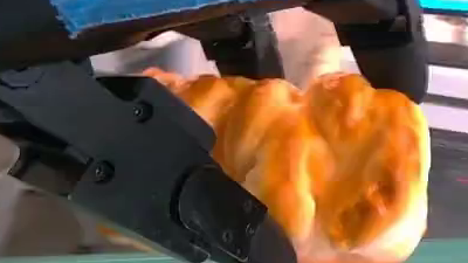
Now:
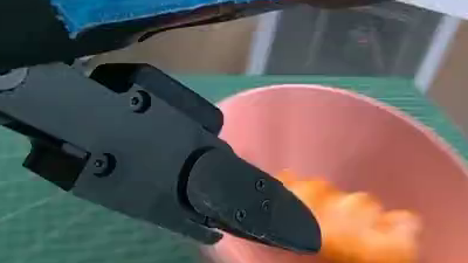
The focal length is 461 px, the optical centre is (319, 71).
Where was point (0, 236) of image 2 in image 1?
out of view
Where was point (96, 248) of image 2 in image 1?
out of view
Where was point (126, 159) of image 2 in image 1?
on the gripper
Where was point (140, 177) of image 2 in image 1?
on the gripper
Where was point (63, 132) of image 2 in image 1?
on the gripper
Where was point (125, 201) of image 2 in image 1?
on the gripper
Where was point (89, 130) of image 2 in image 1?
on the gripper
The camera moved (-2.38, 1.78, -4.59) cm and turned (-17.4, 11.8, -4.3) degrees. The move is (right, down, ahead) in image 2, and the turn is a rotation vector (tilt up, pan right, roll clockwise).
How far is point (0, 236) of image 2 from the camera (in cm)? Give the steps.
Same point in image 1: out of view, so can't triangulate
Estimated depth ≈ 28.4 cm
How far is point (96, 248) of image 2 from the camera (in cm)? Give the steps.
Same point in image 1: out of view, so can't triangulate
Estimated depth ≈ 29.6 cm
